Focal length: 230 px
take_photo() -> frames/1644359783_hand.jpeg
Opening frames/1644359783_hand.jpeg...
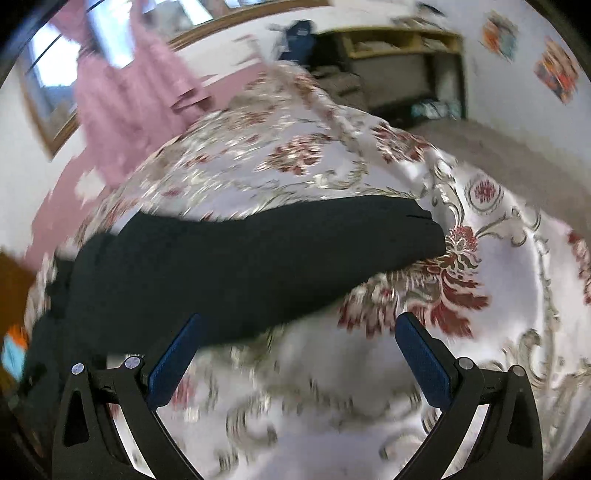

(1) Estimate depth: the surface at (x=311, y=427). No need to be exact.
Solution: 0.16 m
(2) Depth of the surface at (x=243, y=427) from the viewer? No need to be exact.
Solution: 0.17 m
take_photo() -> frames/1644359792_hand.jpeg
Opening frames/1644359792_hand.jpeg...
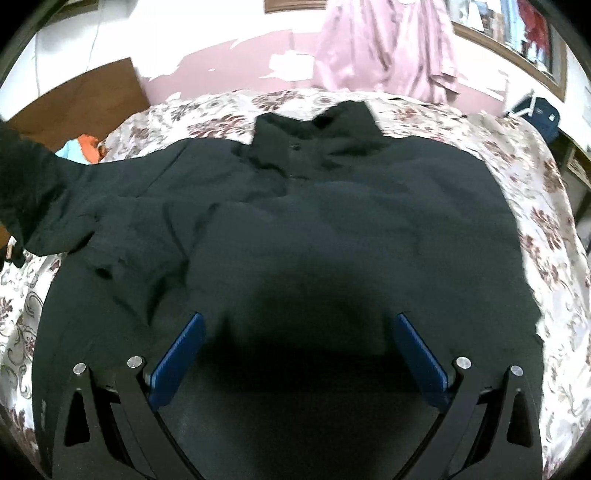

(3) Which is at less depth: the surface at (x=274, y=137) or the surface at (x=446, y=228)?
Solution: the surface at (x=446, y=228)
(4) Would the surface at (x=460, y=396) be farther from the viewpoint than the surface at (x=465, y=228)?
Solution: no
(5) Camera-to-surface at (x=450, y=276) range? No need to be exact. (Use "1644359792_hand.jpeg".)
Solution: 0.11 m
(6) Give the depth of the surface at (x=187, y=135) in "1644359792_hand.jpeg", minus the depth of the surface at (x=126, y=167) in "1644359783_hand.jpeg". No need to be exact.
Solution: -0.46 m
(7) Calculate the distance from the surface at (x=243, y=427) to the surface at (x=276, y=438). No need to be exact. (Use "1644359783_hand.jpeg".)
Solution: 0.04 m
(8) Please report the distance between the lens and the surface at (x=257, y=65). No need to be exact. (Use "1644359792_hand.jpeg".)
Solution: 0.85 m
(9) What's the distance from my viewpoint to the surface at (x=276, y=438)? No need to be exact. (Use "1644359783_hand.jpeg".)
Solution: 0.16 m
